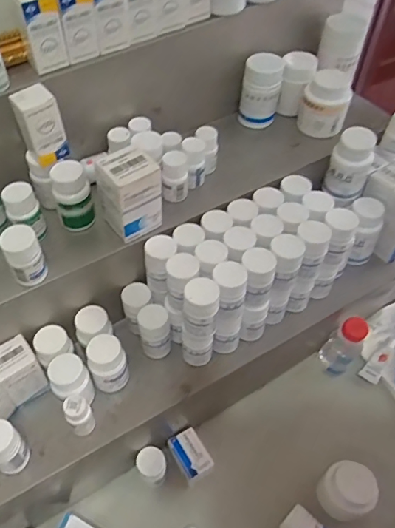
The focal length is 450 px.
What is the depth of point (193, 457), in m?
0.535
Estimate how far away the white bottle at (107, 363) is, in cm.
47.8
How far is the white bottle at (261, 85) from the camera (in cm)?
54.8
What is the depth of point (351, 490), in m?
0.477
